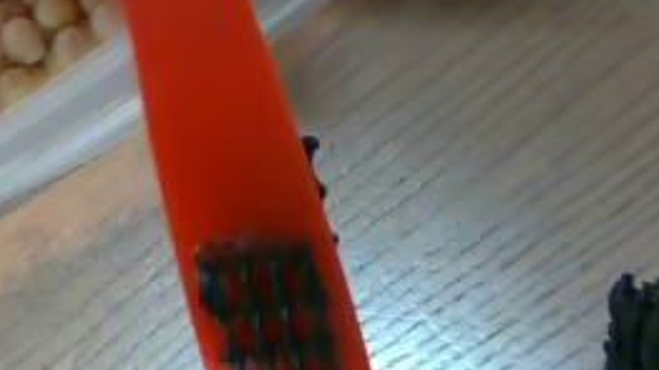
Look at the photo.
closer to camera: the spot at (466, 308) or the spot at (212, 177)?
The spot at (212, 177).
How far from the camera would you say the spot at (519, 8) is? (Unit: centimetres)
18.1 cm.
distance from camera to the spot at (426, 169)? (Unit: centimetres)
18.6 cm.
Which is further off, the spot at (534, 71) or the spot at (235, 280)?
The spot at (534, 71).
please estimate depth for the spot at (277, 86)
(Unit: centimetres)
10.3 cm.
